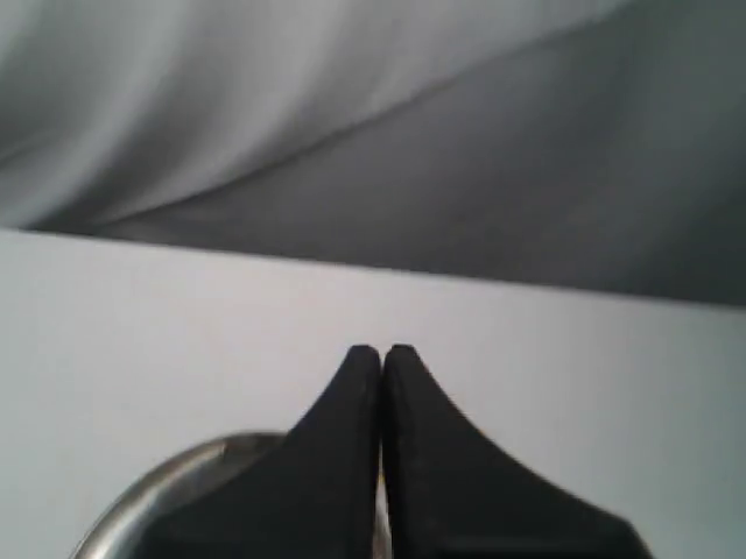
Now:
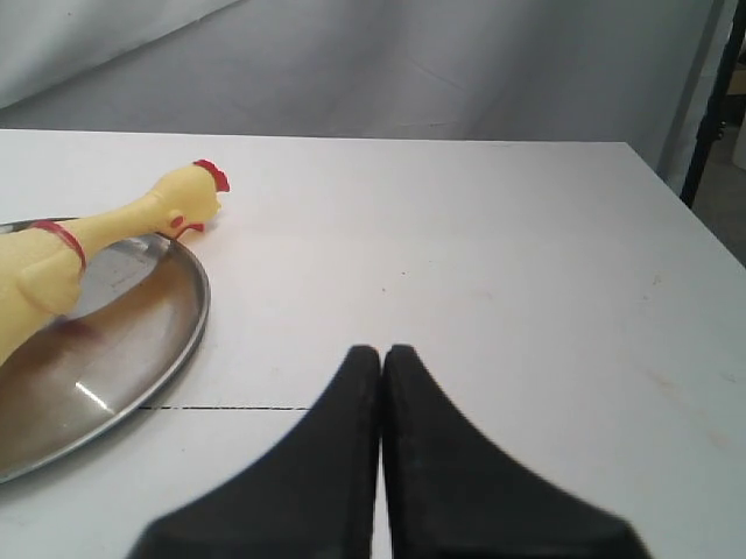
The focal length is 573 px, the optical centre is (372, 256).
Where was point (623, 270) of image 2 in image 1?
out of view
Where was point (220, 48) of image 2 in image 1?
[429, 136]
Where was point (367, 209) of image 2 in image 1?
[577, 430]
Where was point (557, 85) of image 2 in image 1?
out of view
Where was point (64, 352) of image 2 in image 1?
out of view
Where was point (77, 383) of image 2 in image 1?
out of view
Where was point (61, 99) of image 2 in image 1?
[283, 179]
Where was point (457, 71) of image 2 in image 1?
[704, 154]
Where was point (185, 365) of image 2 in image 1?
out of view
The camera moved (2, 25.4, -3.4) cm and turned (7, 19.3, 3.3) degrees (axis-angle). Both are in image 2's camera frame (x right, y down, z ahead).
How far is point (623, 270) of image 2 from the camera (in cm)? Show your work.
Match in image 1: out of view, so can't triangulate
Depth ~ 47.4 cm
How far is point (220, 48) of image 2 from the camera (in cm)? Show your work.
Match in image 1: (429, 136)
Lens distortion: small
With the camera's turn undone = (429, 136) rotated by (-7, -19.3, -3.3) degrees = (229, 209)
Parallax in y = 209 - 48 = 161 px
Pixels from centre = 209 - 256 = -47 px
Depth = (focal length * move down - pixels from centre * move ahead) / parallax = (573 * 25.4 - (-47) * (-3.4)) / 161 = (14554.2 - 159.8) / 161 = 14394.4 / 161 = 89.4 cm
